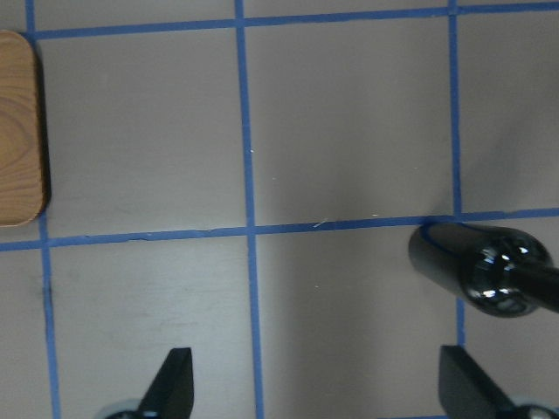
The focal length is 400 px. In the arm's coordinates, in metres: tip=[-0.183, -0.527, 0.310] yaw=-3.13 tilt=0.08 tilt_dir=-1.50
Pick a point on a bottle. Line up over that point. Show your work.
Bottle: pixel (498, 268)
Going straight down, the gripper lands at: (294, 253)
Error right in the image ≈ 0.150 m
Error up in the image ≈ 0.010 m, ignoring height (the point only appears below the landing spot because of the viewpoint)
Image right, in the arm's axes = (cos(yaw), sin(yaw)) = (cos(-3.13), sin(-3.13)) = (-1.000, -0.012)
Image up, in the arm's axes = (-sin(yaw), cos(yaw)) = (0.012, -1.000)
Move = error right × image right + error up × image up = 0.150 × (-1.000, -0.012) + 0.010 × (0.012, -1.000) = (-0.150, -0.012) m
Goal = tip + move = (-0.183, -0.527) + (-0.150, -0.012) = (-0.333, -0.539) m
Distance to move = √((-0.150)² + (-0.012)²) = 0.150 m
Already lined up (within 0.02 m)? 0.150 ≥ 0.02, so no
